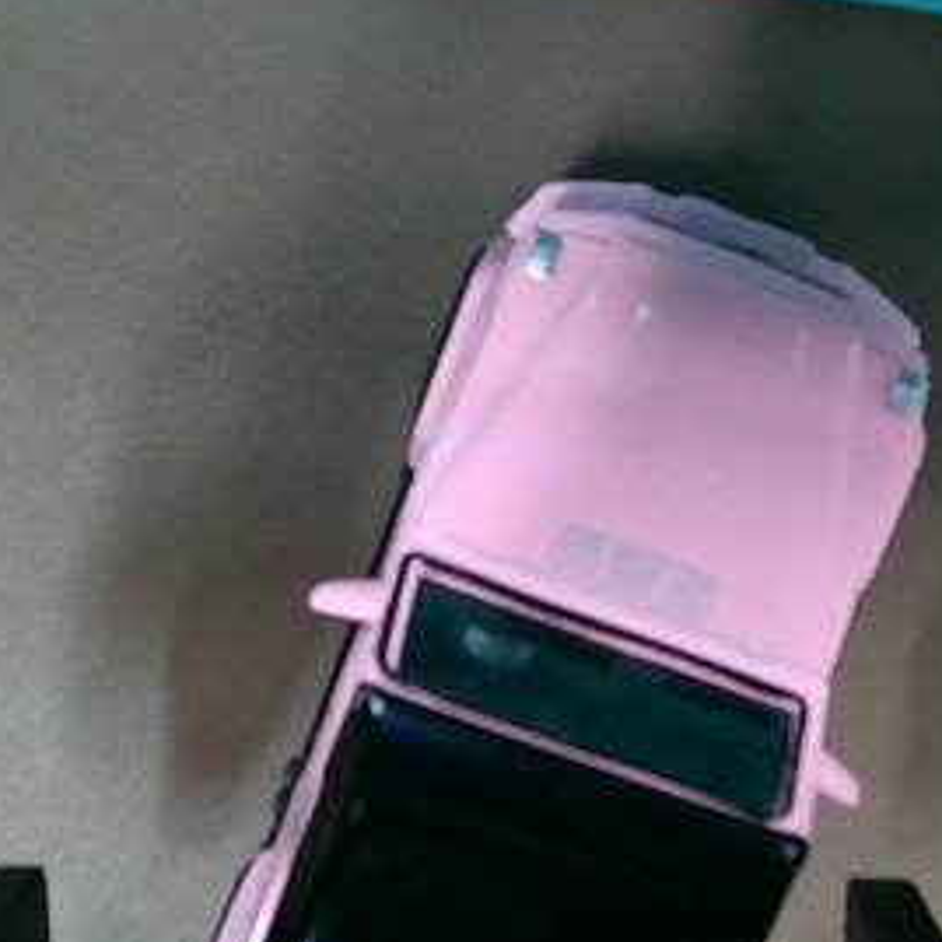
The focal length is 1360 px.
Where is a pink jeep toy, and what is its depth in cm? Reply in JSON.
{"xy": [495, 922], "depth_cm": 12.1}
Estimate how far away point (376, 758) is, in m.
0.121
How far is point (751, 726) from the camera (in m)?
0.129
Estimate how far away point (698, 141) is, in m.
0.165
